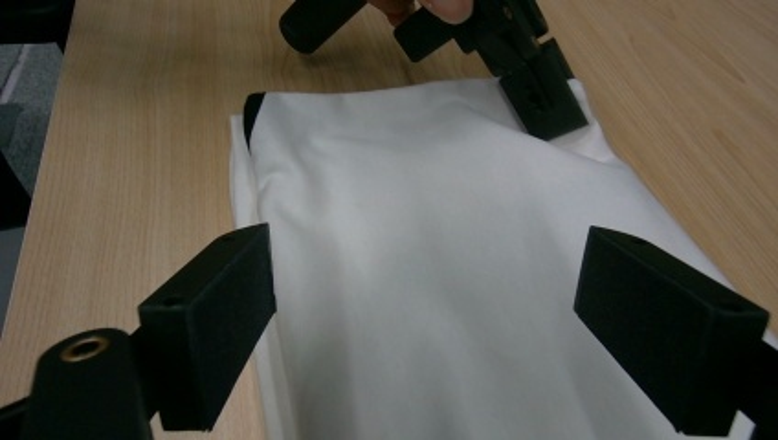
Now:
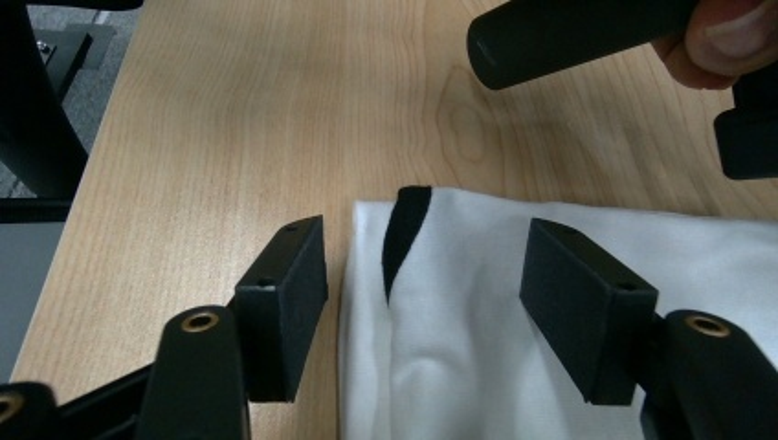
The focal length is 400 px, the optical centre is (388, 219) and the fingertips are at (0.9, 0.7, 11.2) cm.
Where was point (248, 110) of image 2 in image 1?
[156, 85]
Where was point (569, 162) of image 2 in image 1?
[367, 86]
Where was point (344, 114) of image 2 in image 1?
[220, 78]
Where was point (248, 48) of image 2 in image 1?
[150, 50]
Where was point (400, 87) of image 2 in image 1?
[256, 59]
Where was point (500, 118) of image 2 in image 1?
[323, 69]
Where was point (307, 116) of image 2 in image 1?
[196, 82]
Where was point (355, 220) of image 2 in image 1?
[232, 129]
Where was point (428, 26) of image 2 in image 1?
[272, 24]
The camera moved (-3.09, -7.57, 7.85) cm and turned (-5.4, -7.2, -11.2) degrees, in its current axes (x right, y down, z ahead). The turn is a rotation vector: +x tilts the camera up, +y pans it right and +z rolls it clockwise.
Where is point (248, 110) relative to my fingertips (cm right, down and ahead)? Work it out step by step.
In image 1: (156, 85)
Lens distortion: small
With the camera's turn undone = (156, 85) rotated by (5.4, 7.2, 11.2) degrees = (244, 13)
Disparity in y = 13 − 110 = -97 px
Pixels from centre = 13 − 219 = -206 px
Depth = (focal length × move down − pixels from centre × move ahead) ÷ disparity = (400 × (-7.57) − (-206) × 7.85) ÷ (-97) = (-3028 − (-1617.1)) ÷ (-97) = -1410.9 ÷ (-97) = 14.5 cm
Right of the camera = (x − centre x) × depth ÷ focal length = (248 − 388) × 14.5 ÷ 400 = -5.1 cm
Down from the camera = (y − centre y) × depth ÷ focal length = (110 − 219) × 14.5 ÷ 400 = -4.0 cm
From the fingertips = (right, down, depth) − fingertips = (-5.1, -4.0, 14.5) − (0.9, 0.7, 11.2) = (-6.0, -4.7, 3.3) cm
Between the fingers? no
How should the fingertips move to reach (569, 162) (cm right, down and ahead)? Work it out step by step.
In image 1: (367, 86)
Lens distortion: small
With the camera's turn undone = (367, 86) rotated by (5.4, 7.2, 11.2) degrees = (448, 45)
Disparity in x = 448 − 569 = -121 px
Pixels from centre = 448 − 388 = 60 px
Depth = (focal length × move right − pixels from centre × move ahead) ÷ disparity = (400 × (-3.09) − 60 × 7.85) ÷ (-121) = (-1236 − 471) ÷ (-121) = -1707 ÷ (-121) = 14.1 cm
Right of the camera = (x − centre x) × depth ÷ focal length = (569 − 388) × 14.1 ÷ 400 = 6.4 cm
Down from the camera = (y − centre y) × depth ÷ focal length = (162 − 219) × 14.1 ÷ 400 = -2.0 cm
From the fingertips = (right, down, depth) − fingertips = (6.4, -2.0, 14.1) − (0.9, 0.7, 11.2) = (5.5, -2.7, 2.9) cm
Between the fingers? no
